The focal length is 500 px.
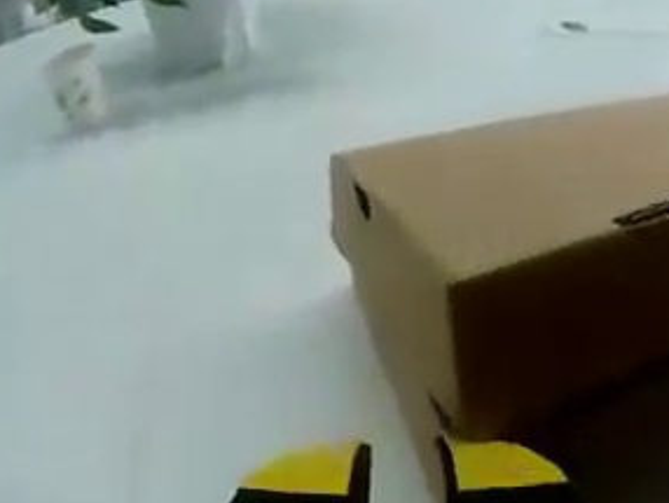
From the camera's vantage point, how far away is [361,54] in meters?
0.54

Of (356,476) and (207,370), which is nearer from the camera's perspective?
(356,476)

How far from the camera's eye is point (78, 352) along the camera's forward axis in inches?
11.02

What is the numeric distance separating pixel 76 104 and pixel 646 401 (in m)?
0.57

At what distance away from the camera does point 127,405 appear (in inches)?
9.84

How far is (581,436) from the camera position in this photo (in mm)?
204

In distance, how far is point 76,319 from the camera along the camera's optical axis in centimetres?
30.0

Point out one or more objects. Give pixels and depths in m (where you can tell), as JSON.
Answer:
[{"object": "closed shoe box", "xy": [625, 256]}, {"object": "table", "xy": [40, 361], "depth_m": 0.277}]

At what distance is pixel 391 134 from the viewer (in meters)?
0.41

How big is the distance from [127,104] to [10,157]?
0.529 feet

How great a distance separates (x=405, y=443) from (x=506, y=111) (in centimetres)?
31.9

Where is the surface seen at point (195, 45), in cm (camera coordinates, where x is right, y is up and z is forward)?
(-17.3, 24.4, 54.5)

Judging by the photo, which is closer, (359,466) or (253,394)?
(359,466)

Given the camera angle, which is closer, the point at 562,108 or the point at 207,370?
the point at 207,370

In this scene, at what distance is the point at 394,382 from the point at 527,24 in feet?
1.82

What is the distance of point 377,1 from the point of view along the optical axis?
70.1 centimetres

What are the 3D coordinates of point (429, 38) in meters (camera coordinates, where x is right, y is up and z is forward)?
(0.113, 0.261, 0.562)

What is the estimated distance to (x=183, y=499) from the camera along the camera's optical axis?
0.21m
